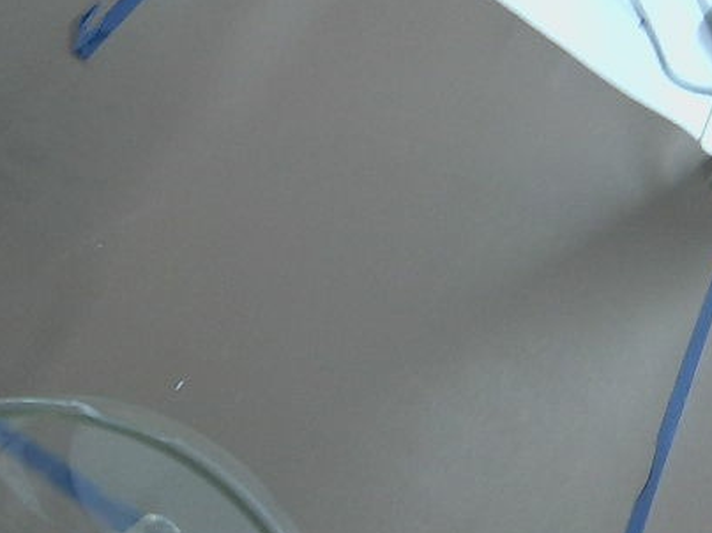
Operator: What depth would a depth sensor at the camera report for the point at (566, 371)? In cm, please. Tell me briefly.
Robot: The camera is 47.6 centimeters from the point at (566, 371).
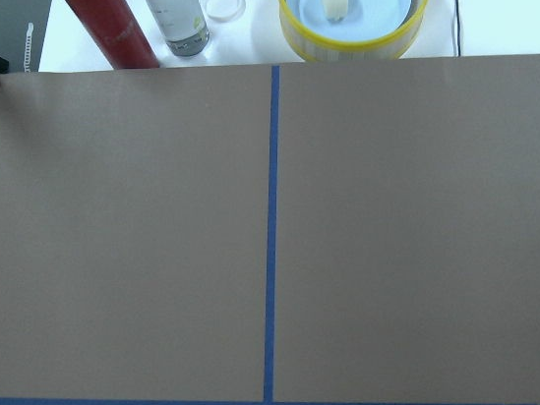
Operator: What depth would a depth sensor at the camera report for the point at (479, 140)? In cm, please. Tell me briefly.
Robot: The camera is 52.4 centimeters from the point at (479, 140).
